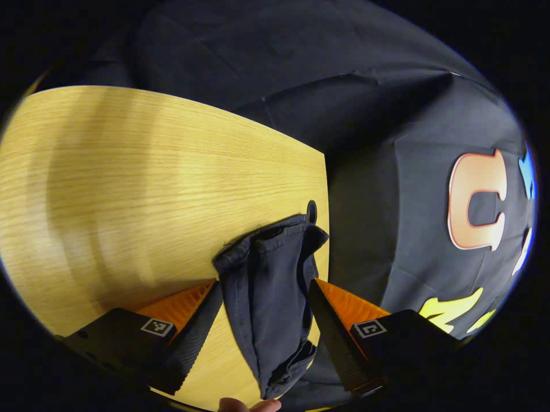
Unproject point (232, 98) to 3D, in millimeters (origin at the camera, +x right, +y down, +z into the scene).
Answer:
(-129, -382, 471)

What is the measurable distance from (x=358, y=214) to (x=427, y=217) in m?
0.193

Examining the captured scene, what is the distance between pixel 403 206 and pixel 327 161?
0.237 metres

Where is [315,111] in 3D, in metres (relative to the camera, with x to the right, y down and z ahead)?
(0.116, -0.305, 0.448)

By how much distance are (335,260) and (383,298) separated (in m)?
0.218

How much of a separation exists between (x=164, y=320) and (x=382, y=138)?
1.698ft

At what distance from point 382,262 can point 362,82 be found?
0.555 metres

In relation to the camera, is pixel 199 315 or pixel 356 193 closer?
pixel 199 315

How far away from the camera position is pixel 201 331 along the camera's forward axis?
8.2cm

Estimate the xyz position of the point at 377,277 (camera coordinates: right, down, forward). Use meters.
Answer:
(0.287, 0.226, 0.419)

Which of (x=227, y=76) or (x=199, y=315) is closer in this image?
(x=199, y=315)

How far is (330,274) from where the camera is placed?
492 mm

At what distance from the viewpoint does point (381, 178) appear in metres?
0.392

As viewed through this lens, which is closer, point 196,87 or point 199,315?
point 199,315

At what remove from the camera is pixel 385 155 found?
0.376 metres

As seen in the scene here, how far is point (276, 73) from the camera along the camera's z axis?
0.374 m

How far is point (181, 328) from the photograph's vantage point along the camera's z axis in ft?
0.213

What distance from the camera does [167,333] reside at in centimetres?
5.2

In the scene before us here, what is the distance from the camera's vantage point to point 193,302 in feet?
0.312

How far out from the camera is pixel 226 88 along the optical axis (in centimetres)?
43.2

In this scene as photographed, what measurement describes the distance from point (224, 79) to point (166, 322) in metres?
0.593
